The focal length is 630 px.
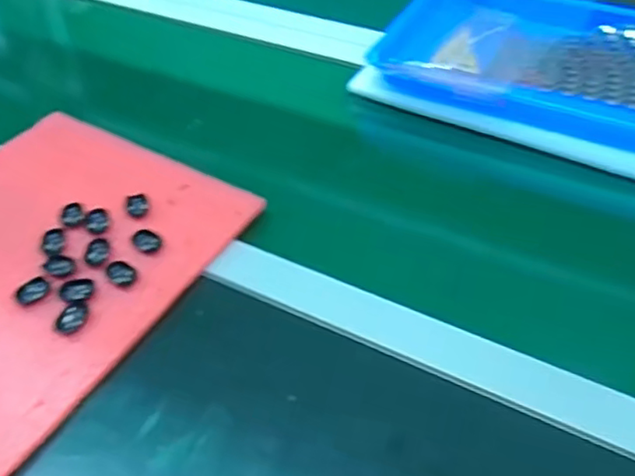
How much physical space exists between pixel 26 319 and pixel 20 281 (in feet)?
0.12

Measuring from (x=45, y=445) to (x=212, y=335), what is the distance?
13.0 cm

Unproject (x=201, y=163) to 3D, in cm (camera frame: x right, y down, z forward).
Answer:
(-19.8, -12.6, 105.5)

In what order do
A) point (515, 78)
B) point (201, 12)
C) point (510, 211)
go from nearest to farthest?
point (515, 78) → point (201, 12) → point (510, 211)

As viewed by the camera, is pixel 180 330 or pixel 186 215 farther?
pixel 186 215

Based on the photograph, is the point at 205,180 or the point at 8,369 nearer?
the point at 8,369

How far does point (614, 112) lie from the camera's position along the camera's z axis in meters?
0.63

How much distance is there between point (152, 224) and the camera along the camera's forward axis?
512 mm

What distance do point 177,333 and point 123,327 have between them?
0.04 metres

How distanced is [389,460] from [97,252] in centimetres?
26.6

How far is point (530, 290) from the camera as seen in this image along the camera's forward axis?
1080mm

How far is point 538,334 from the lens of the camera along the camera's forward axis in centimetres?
107.3

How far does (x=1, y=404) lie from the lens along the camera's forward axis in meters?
0.39

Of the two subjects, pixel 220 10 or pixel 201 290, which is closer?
pixel 201 290

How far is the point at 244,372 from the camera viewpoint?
44.4cm

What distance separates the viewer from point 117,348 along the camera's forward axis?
1.408ft

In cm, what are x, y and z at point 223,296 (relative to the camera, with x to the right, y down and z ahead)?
(-7.1, 4.5, 47.2)

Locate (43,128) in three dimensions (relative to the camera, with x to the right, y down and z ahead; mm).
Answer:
(-258, -103, 579)

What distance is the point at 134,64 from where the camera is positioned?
1010mm

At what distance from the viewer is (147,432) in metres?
0.39

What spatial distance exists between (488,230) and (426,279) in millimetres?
132

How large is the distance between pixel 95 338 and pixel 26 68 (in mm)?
758

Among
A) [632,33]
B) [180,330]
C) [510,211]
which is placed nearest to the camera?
[180,330]
